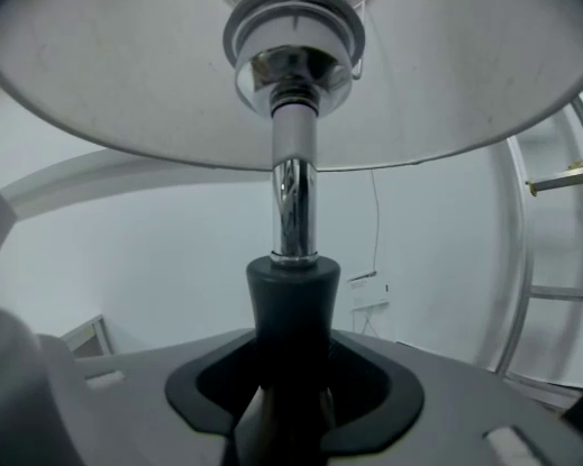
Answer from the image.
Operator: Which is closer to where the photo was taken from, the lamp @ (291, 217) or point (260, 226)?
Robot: the lamp @ (291, 217)
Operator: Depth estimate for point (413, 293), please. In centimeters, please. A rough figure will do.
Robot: ~83 centimeters
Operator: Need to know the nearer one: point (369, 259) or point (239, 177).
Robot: point (239, 177)
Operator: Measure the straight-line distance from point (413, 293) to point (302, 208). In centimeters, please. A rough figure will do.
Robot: ~110 centimeters
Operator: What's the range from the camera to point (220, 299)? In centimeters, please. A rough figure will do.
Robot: ~72 centimeters
